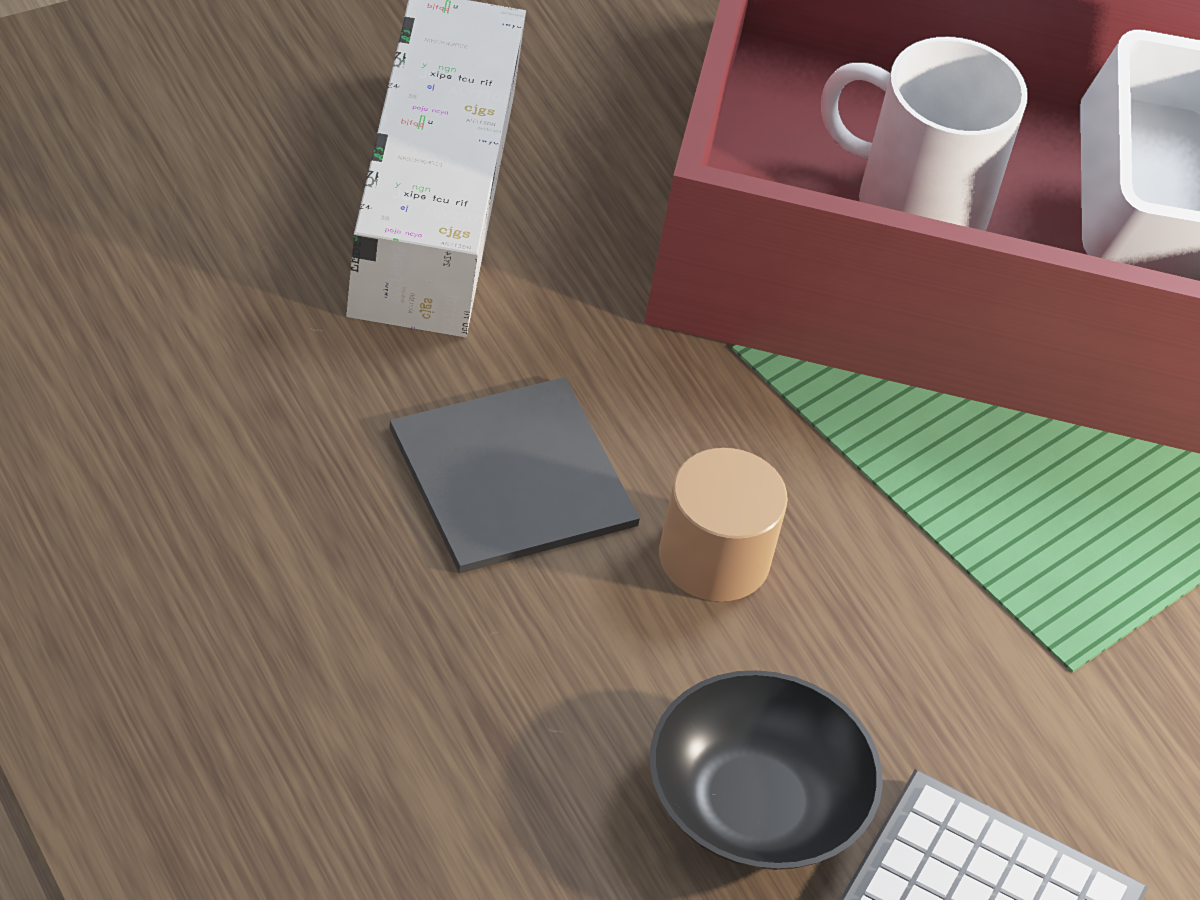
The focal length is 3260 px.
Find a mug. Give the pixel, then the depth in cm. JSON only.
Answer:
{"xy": [926, 150], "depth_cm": 182.9}

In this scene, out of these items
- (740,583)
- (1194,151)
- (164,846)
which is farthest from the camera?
(1194,151)

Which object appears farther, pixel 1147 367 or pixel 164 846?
pixel 1147 367

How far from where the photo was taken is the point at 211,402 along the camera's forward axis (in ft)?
5.78

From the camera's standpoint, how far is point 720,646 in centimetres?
170.0

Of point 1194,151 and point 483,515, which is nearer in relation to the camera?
point 483,515

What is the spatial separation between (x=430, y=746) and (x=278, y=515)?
163mm

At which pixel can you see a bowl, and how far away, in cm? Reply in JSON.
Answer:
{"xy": [766, 769], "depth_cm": 164.9}

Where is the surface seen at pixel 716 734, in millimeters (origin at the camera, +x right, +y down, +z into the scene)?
(59, 144, 1653)

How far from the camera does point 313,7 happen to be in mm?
1964

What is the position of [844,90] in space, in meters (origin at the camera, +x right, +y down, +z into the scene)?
(0.148, -0.217, 1.967)

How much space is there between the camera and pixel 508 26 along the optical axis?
187.3cm

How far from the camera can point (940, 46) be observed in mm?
1863

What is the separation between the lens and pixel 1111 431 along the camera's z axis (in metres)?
1.82

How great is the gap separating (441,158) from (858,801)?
0.44 metres

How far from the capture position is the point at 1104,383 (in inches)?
70.64

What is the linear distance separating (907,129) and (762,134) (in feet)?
0.43

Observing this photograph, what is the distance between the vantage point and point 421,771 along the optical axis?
1628 mm

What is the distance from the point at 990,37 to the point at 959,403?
25.7cm
